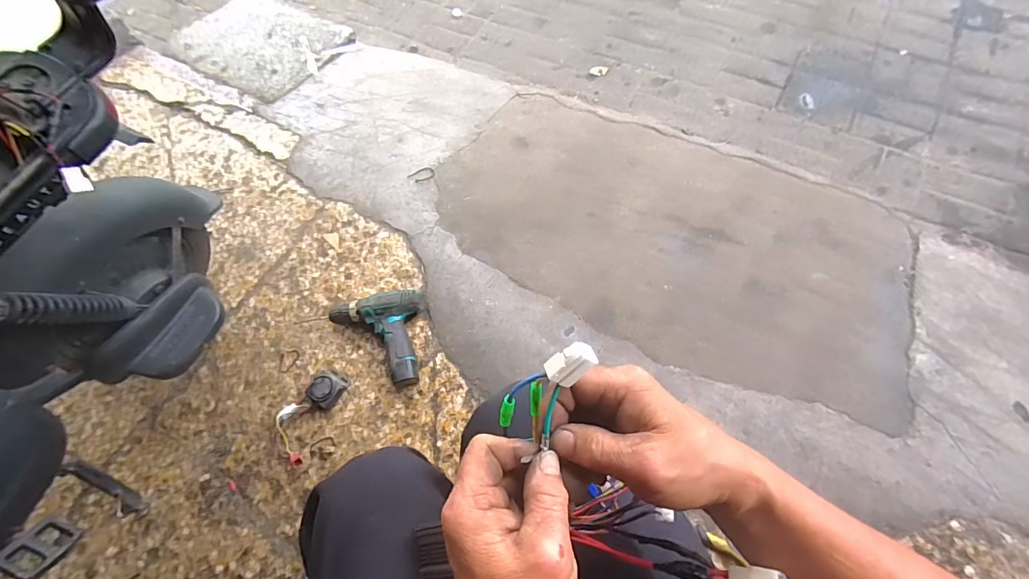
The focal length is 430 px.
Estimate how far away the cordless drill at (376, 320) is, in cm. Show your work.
Opposite edges: (395, 289), (395, 387)
Actual size ≈ 19.6 cm
Apparent size = 387 - 289 = 98 px
Distance from the camera = focal length * actual size / apparent size = 430 * 19.6 / 98 = 86.0 cm
